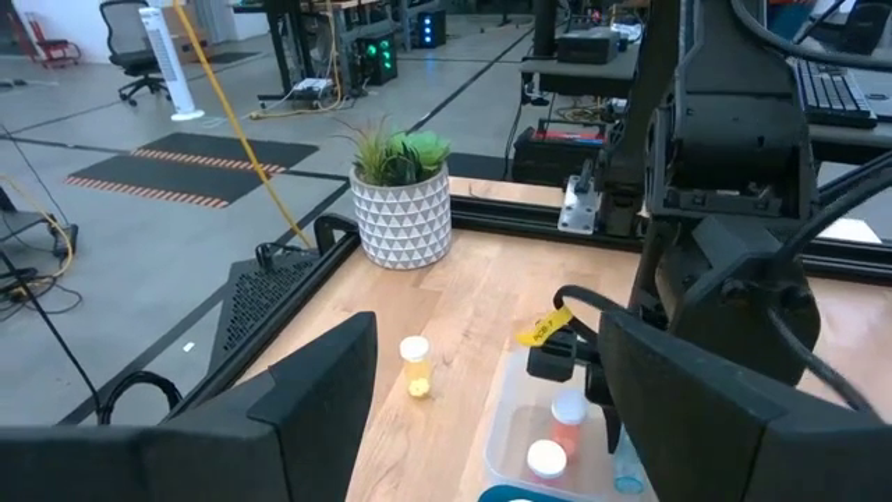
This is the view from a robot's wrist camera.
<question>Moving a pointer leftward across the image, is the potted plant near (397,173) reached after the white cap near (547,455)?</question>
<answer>yes</answer>
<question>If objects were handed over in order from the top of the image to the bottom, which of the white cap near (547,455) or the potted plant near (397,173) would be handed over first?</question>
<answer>the potted plant</answer>
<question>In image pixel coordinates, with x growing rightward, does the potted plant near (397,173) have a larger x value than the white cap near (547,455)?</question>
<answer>no</answer>
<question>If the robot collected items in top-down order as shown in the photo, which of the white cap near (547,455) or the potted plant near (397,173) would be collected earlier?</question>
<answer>the potted plant</answer>
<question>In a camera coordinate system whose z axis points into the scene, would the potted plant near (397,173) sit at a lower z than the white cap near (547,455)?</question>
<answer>no</answer>
